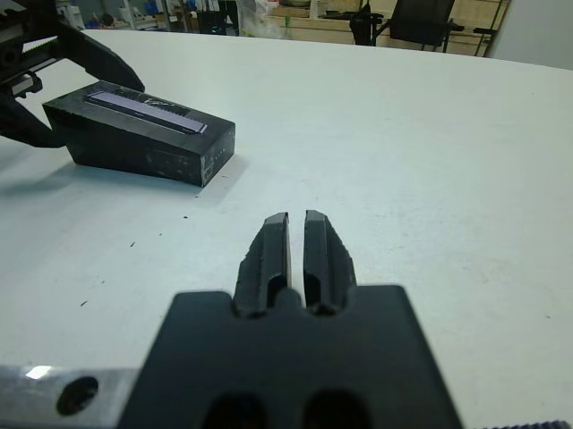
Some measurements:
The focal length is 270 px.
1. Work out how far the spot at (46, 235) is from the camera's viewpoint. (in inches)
5.8 in.
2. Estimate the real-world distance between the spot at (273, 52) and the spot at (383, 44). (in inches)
83.0 in.
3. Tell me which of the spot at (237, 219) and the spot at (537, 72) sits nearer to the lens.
The spot at (237, 219).
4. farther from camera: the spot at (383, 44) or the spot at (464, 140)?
The spot at (383, 44).
